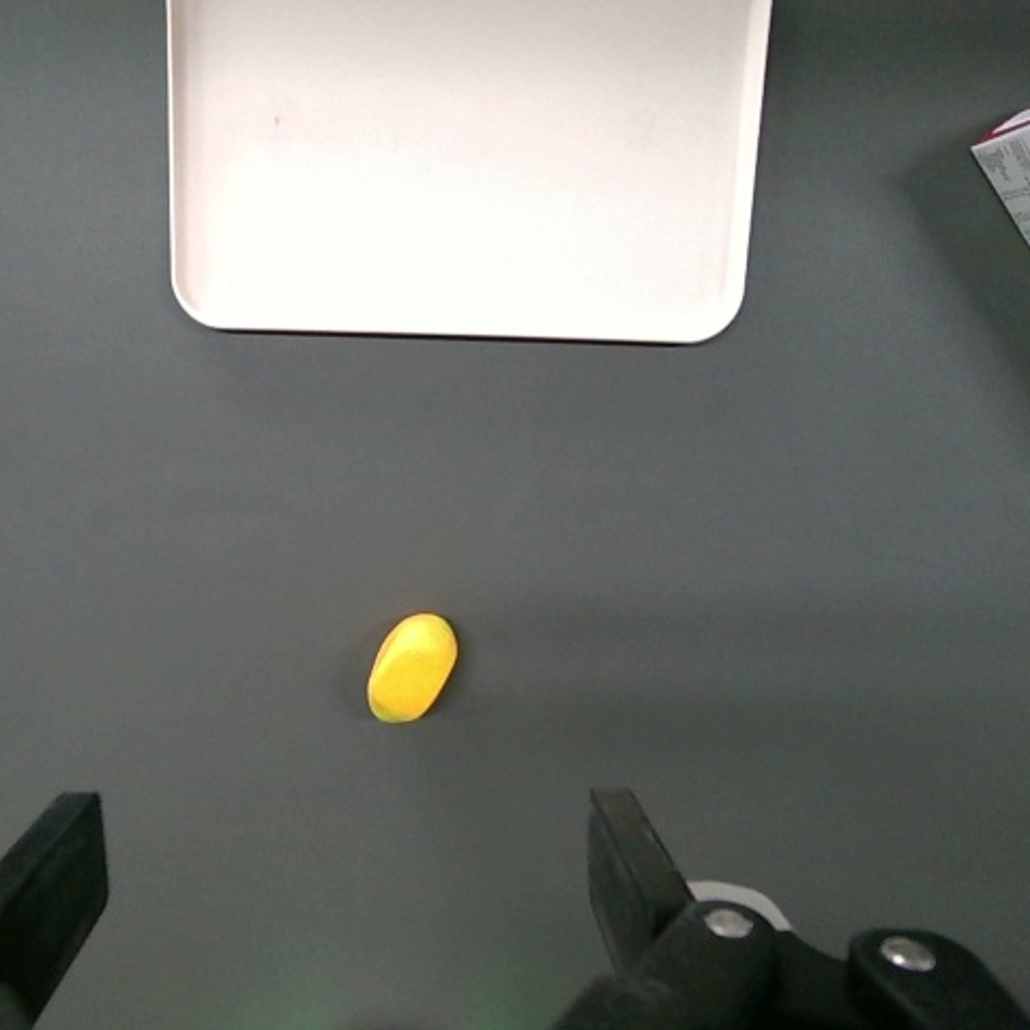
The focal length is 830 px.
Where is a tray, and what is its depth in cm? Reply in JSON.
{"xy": [460, 162], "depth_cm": 53.9}
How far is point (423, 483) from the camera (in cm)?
58.1
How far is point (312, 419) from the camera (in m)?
0.577
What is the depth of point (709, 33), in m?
0.517
